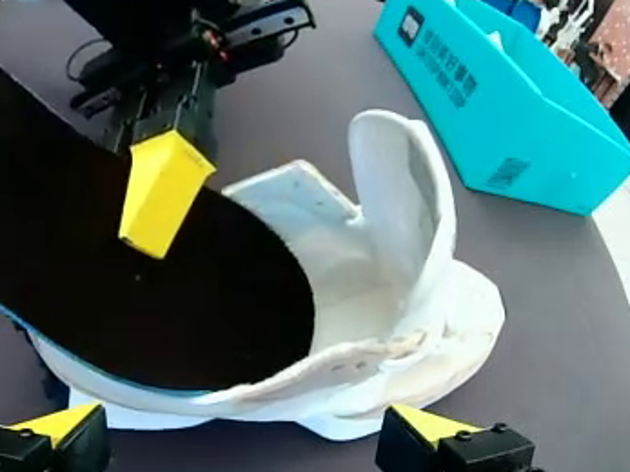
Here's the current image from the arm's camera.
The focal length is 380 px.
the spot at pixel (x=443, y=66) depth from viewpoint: 432 mm
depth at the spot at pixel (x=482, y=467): 64 mm
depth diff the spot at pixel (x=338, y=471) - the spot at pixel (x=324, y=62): -269 mm
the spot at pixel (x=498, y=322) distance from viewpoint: 239 mm
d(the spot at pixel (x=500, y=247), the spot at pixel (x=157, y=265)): 350 mm
